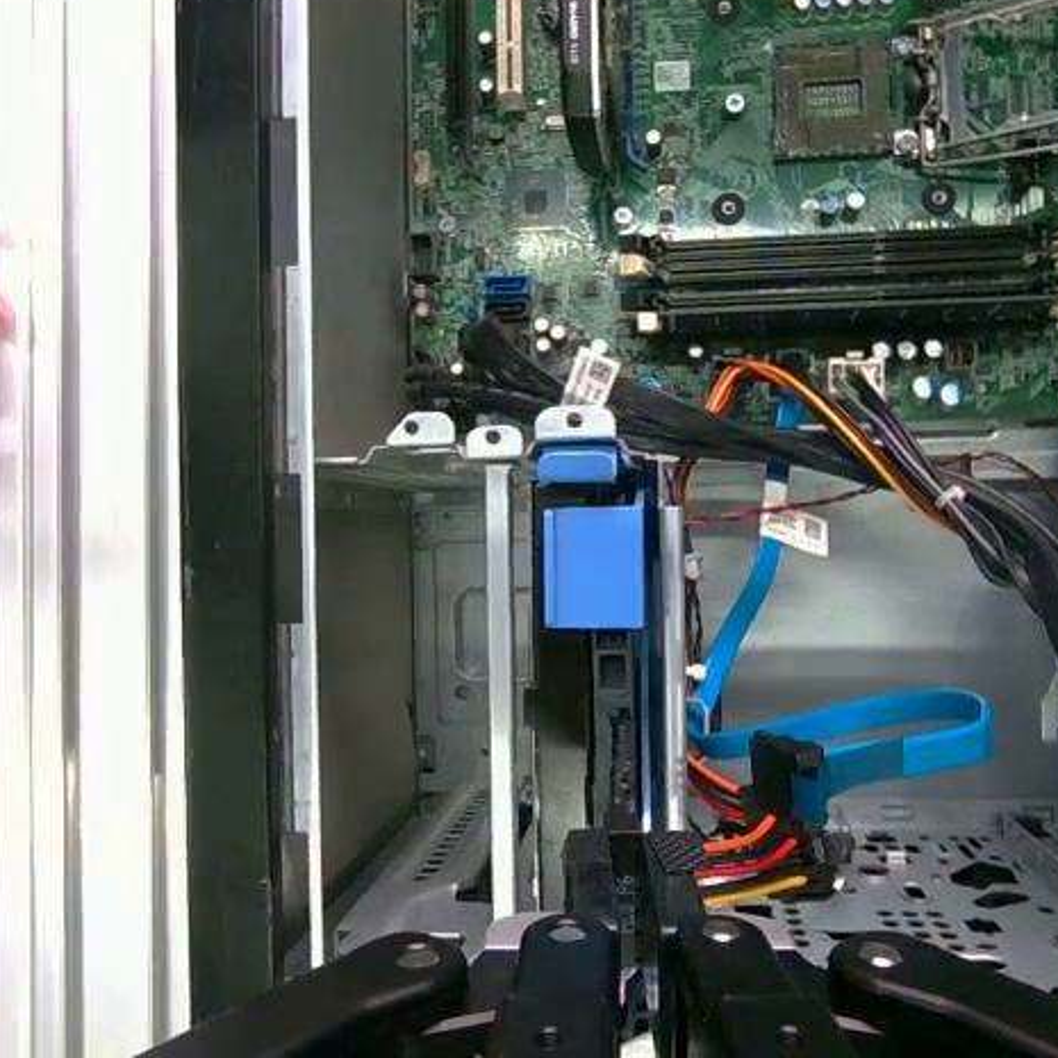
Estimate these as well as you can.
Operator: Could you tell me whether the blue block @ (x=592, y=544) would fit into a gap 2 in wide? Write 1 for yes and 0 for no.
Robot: 1
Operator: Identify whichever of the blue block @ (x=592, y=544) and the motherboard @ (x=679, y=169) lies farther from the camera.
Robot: motherboard
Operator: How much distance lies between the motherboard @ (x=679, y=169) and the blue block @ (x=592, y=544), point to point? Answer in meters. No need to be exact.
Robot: 0.20
